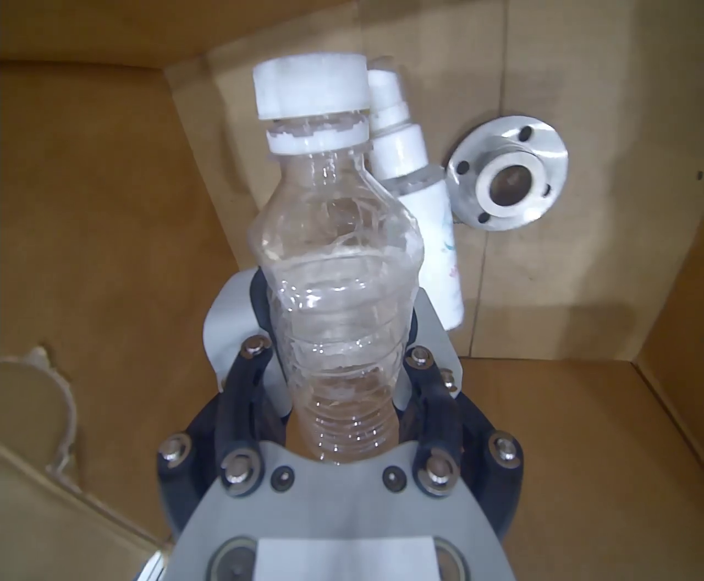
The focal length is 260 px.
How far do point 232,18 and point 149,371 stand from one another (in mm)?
176

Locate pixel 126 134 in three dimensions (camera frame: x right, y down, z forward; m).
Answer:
(-0.112, -0.082, 0.128)

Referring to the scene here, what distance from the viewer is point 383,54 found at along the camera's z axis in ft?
0.401

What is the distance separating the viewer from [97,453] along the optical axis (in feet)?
0.362

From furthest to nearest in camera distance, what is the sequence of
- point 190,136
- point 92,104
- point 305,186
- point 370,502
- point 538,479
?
1. point 190,136
2. point 538,479
3. point 92,104
4. point 305,186
5. point 370,502

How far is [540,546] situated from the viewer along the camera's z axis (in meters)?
0.113

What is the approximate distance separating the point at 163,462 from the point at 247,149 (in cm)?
16.4

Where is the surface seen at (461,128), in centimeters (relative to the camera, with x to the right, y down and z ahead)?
(6.1, -8.5, 13.2)

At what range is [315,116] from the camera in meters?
0.070

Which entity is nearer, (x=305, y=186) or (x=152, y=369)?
(x=305, y=186)

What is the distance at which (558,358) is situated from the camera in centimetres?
19.1

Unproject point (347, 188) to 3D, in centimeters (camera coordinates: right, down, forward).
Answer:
(0.2, -3.1, 7.9)

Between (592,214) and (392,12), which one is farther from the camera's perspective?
(592,214)

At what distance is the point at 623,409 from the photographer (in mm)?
154

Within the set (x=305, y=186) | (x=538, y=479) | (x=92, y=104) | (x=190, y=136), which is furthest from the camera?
(x=190, y=136)

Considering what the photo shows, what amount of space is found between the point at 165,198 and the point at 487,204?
176mm

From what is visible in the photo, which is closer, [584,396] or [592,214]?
[592,214]

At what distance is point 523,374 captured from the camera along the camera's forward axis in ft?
0.620

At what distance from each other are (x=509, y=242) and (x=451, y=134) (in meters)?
0.072

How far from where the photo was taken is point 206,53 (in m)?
0.135

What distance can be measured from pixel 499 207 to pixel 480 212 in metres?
0.017

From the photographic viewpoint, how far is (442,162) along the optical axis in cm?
14.2

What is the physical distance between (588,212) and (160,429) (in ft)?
0.877
